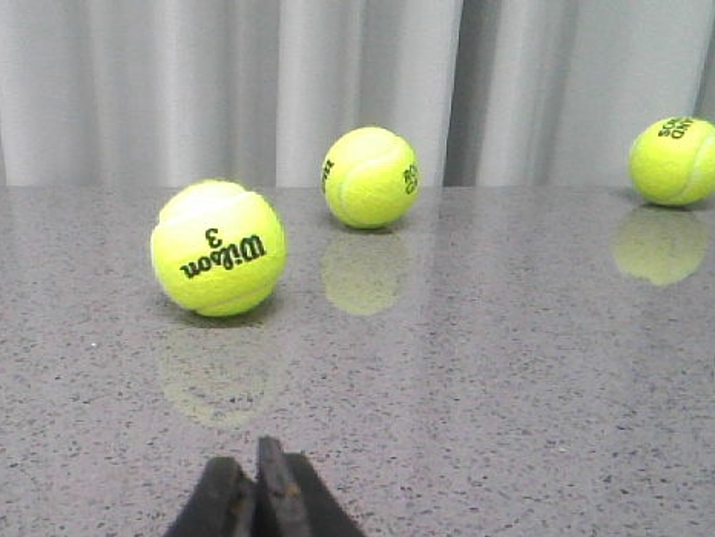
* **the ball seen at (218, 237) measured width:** 6.4 cm.
